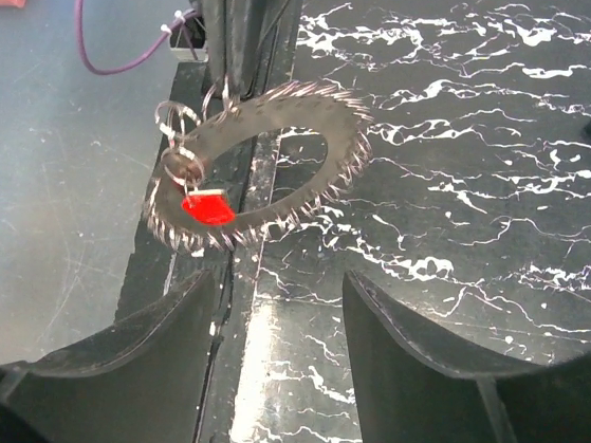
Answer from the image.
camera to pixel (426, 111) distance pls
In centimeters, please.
Approximately 49.1 cm
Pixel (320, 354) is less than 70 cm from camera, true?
Yep
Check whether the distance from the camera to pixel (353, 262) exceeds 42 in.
Nope
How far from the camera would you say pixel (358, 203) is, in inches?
Approximately 18.3 in
